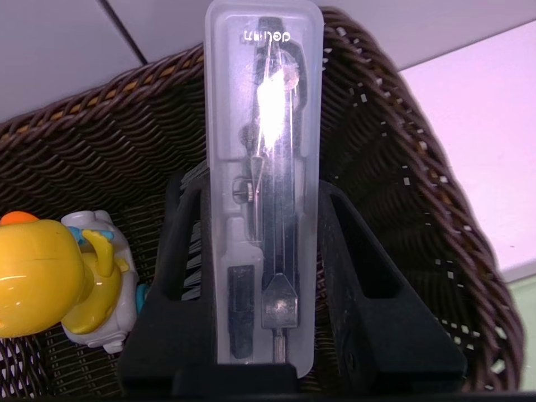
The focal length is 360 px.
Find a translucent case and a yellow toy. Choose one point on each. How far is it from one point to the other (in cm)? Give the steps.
Translucent case: pixel (263, 34), depth ≈ 13.1 cm
Yellow toy: pixel (22, 281), depth ≈ 14.8 cm
Offset in the image plane ≈ 13.6 cm
Depth offset = 14.8 - 13.1 = 1.7 cm
Distance = √(offset in the image plane² + depth offset²) = √(13.6² + 1.7²) = 13.7 cm
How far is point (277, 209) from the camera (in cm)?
14.0
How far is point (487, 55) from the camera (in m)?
0.275
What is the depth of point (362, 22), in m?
0.210
